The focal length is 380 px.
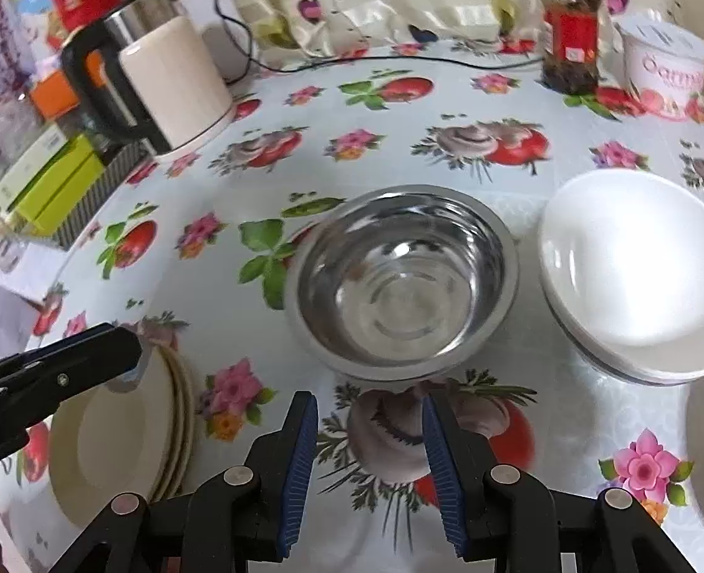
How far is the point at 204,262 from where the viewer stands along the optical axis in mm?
320

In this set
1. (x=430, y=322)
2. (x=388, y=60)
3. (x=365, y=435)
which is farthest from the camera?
(x=388, y=60)

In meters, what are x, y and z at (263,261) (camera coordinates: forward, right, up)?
(0.296, -0.070, 0.020)

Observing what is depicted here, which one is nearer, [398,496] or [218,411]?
[398,496]

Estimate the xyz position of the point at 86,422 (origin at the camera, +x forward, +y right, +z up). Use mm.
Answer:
(233, -208, -102)

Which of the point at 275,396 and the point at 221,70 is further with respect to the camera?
the point at 221,70

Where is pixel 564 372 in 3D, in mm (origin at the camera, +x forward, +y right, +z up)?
(181, 114, -46)

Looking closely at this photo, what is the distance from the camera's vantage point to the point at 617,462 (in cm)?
14.4

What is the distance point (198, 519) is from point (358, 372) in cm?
12.1

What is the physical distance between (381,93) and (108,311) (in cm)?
38.2

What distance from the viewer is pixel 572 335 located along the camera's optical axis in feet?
0.433

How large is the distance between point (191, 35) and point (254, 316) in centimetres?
39.5

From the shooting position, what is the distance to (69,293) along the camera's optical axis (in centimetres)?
38.2

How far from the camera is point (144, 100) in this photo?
0.395m

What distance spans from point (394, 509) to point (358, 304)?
0.127m

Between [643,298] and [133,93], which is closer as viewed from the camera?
[643,298]

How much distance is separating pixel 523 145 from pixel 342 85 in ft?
0.870

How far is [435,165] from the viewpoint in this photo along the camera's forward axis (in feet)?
0.998

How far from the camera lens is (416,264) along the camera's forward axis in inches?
9.76

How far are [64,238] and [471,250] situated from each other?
21.37 inches

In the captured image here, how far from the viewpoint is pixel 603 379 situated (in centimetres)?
17.1

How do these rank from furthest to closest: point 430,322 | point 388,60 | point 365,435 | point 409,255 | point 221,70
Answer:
point 221,70 > point 388,60 > point 409,255 > point 430,322 > point 365,435

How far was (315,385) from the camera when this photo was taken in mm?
222
